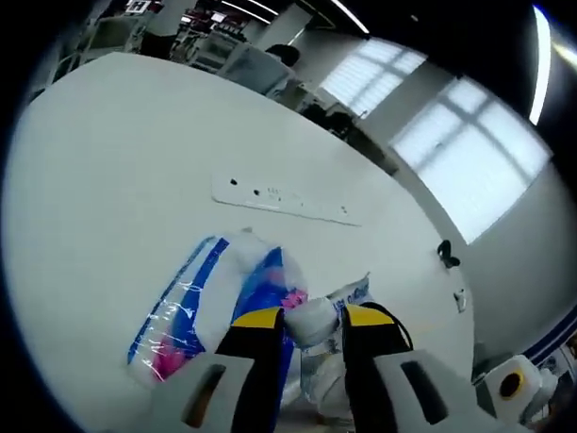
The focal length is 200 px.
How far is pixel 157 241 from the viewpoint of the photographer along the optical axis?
0.457ft

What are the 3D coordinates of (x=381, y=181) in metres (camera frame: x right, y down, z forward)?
(0.439, -0.170, 0.872)

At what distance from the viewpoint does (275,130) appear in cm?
45.8

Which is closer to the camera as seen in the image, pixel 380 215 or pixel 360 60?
pixel 380 215

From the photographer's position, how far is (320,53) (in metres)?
3.868

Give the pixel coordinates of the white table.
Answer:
[107,161]

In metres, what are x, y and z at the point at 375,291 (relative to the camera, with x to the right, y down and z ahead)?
(0.132, 0.114, 0.271)

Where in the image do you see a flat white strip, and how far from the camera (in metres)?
(287, 199), 0.290 metres

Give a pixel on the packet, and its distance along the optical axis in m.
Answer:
(206,297), 0.133 m

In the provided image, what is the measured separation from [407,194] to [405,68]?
8.748 feet

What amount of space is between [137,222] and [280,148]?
32.1 centimetres

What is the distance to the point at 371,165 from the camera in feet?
3.407

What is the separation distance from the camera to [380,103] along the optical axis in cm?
256.2

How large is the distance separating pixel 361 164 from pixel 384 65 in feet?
10.897

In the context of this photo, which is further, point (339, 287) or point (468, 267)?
point (468, 267)

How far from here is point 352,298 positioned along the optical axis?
20.1cm

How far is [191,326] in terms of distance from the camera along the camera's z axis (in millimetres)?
112

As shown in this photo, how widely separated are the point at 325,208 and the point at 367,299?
0.561 feet

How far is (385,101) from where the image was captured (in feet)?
8.161

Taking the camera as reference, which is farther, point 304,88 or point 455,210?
point 304,88
